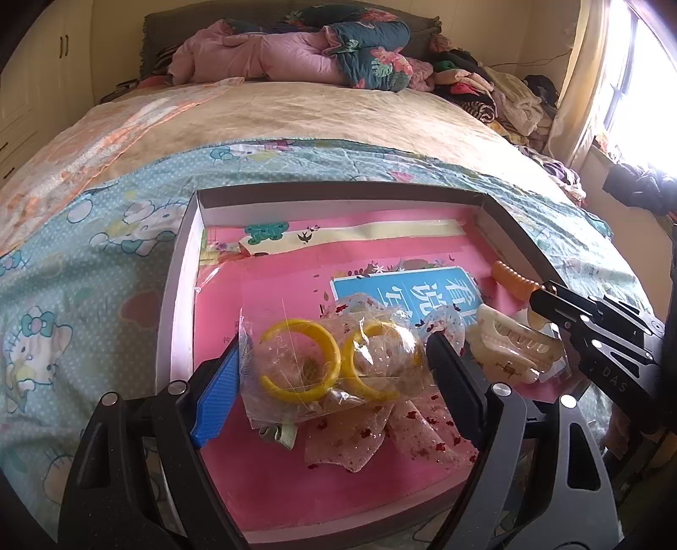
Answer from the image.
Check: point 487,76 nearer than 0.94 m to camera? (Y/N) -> N
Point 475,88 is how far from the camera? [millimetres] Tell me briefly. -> In camera coordinates, point 475,88 has a depth of 1108 mm.
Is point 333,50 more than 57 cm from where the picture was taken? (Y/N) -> Y
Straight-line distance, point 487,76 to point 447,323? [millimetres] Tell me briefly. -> distance from point 487,76 to point 447,323 is roughly 1950 mm
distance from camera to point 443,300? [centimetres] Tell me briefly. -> Measured from the camera, point 443,300 is 18.4 cm away.
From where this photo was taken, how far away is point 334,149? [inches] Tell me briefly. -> In camera coordinates, point 334,149 has a depth of 13.5 in.
